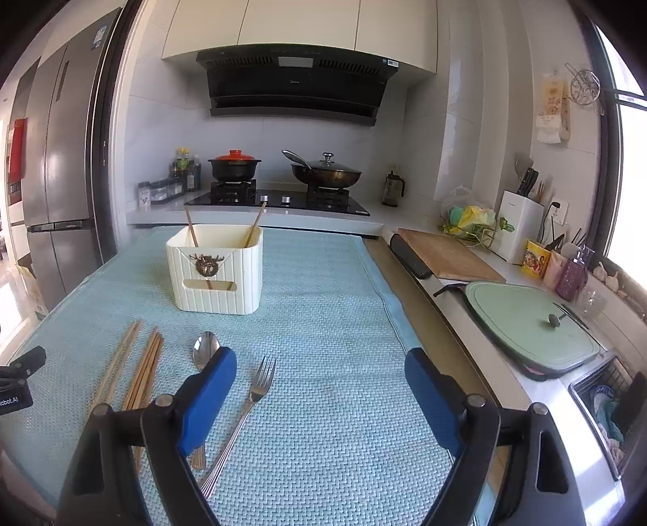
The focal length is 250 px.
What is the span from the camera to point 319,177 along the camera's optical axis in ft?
3.111

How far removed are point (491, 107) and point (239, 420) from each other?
1.245 meters

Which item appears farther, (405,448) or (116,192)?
(116,192)

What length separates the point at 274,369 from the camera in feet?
1.002

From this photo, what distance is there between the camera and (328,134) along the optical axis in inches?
46.87

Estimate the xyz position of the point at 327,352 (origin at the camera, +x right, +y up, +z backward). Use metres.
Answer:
(0.012, -0.109, -0.364)

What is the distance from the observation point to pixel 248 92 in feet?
3.047

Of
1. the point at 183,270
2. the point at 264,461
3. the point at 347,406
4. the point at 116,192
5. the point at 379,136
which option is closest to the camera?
the point at 264,461

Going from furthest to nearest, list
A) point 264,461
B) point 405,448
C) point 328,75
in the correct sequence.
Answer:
point 328,75
point 405,448
point 264,461

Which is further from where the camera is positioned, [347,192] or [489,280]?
[347,192]

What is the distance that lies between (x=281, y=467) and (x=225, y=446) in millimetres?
64

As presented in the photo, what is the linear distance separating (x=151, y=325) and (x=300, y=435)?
1.003 feet

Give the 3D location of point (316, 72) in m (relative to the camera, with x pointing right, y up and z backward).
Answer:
(-0.016, 0.970, -0.859)

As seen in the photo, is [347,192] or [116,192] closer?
[116,192]

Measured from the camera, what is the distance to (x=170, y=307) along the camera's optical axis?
0.406 metres

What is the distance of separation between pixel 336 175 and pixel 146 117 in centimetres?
90.1

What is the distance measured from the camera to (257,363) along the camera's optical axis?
1.073ft

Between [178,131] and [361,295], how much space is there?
4.319 ft

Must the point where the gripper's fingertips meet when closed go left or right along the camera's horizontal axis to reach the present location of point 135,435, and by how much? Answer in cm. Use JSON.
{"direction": "left", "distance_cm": 6.2}

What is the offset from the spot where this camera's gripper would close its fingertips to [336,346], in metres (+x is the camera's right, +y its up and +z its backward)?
(0.025, -0.067, -0.250)

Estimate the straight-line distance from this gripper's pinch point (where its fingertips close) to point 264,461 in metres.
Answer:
0.176

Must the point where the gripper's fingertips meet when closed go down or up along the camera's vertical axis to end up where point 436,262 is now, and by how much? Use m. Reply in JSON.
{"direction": "up", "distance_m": 0.077}

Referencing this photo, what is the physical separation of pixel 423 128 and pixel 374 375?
1.121 meters

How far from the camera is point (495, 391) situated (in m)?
0.267

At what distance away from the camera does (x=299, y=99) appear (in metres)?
0.994

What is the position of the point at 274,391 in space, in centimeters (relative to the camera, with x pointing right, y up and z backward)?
(-5.7, -14.1, -28.9)

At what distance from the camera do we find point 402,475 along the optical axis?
19.4cm
